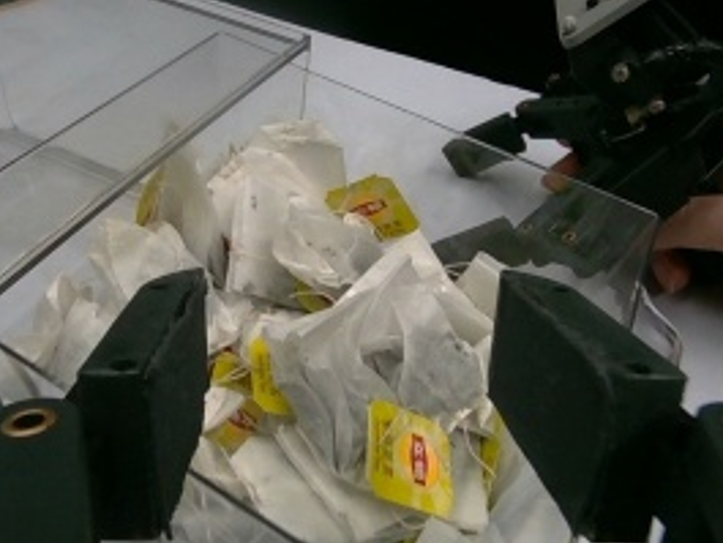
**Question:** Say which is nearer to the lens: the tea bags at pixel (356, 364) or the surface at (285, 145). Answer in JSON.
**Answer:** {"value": "tea bags at pixel (356, 364)"}

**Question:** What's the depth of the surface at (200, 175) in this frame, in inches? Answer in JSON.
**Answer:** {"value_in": 7.5}

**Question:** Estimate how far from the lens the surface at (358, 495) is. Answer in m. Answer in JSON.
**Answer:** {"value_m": 0.160}

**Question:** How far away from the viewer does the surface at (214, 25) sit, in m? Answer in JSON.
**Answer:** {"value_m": 0.236}

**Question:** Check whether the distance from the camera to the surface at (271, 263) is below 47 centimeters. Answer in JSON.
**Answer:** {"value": true}

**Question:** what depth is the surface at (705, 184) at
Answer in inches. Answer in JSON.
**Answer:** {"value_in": 10.0}

